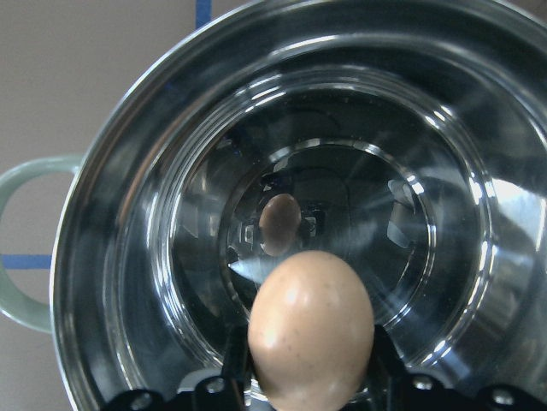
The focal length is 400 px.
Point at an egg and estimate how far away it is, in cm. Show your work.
Pixel: (310, 337)
Opposite edges: (249, 330), (373, 330)
Span in the image = 373 − 249 = 124 px
Physical span ≈ 4.2 cm
Depth = focal length × physical span ÷ span in the image = 400 × 4.2 ÷ 124 = 13.5 cm
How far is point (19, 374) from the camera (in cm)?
28.2
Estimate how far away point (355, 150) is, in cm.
23.6
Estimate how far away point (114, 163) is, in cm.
14.7
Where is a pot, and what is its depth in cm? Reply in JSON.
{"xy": [396, 115], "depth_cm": 21.5}
